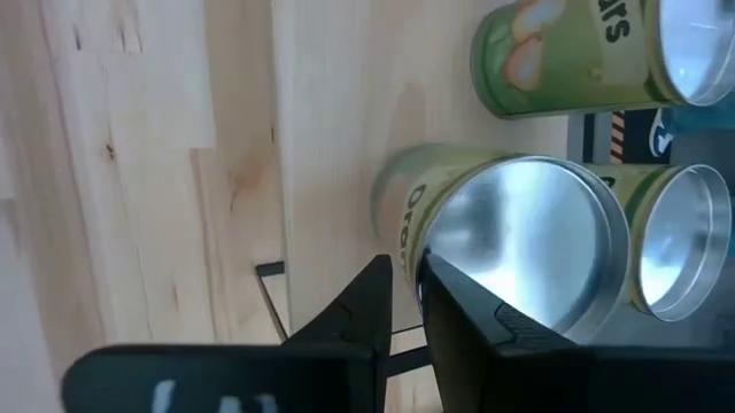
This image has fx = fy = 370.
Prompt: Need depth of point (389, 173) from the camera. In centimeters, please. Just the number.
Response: 19

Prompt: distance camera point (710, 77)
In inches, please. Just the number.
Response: 6

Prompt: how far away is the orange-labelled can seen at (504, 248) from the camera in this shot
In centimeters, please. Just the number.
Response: 13

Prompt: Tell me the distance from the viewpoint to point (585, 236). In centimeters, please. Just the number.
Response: 13

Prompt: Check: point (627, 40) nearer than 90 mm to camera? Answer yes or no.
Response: no

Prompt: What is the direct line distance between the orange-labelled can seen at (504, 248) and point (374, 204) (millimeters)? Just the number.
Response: 81

